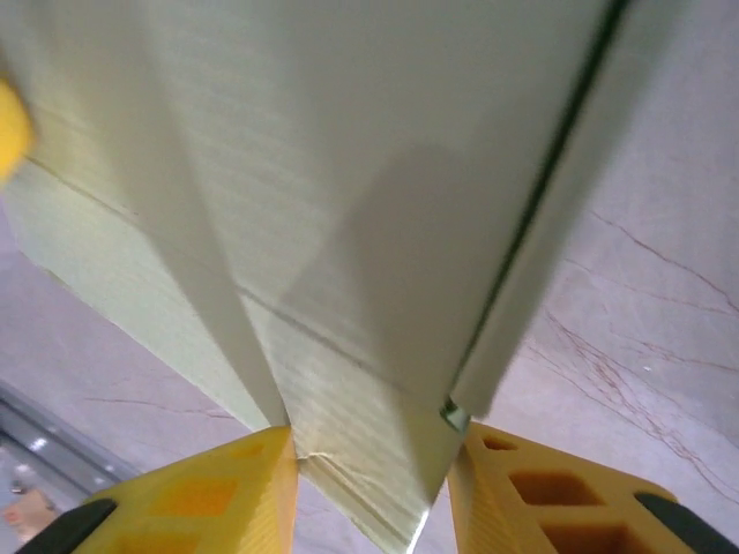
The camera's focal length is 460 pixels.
Taking 20 in as the threshold, is the spot at pixel <119, 428> beyond it from the camera?
A: No
B: Yes

A

The spot at pixel <321, 373> or the spot at pixel <710, 508>: which one is farther away from the camera?
A: the spot at pixel <321, 373>
B: the spot at pixel <710, 508>

B

Measured from the camera, is the spot at pixel <732, 362> farther than the spot at pixel <438, 300>?
A: Yes
B: No

A

camera to the spot at pixel <374, 366> distance pls
A: 1.8 in
B: 3.0 in

B

